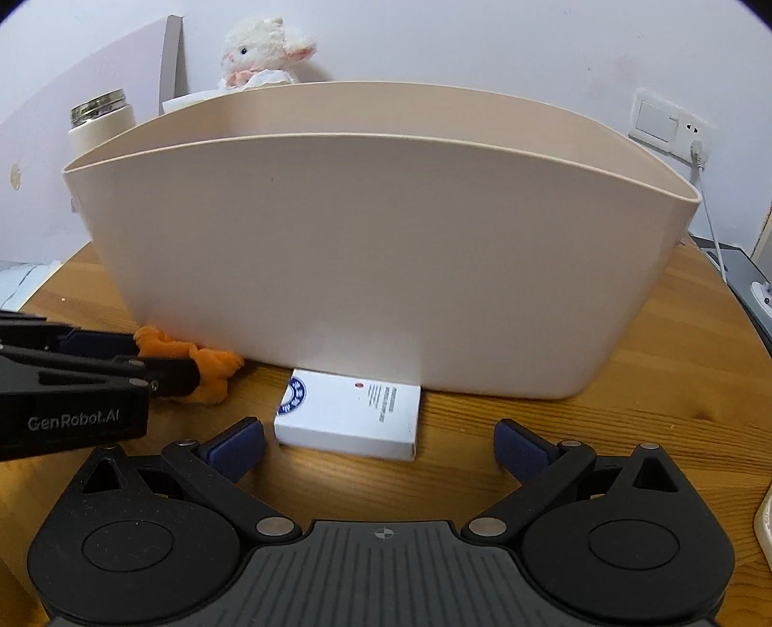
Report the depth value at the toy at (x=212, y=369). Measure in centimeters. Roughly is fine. 15 cm.
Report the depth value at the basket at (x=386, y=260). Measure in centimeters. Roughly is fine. 11 cm.
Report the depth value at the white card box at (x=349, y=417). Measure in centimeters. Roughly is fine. 14 cm.
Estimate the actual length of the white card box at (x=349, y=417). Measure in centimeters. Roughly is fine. 6 cm.
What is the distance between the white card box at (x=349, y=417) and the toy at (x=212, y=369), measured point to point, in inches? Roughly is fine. 3 in.
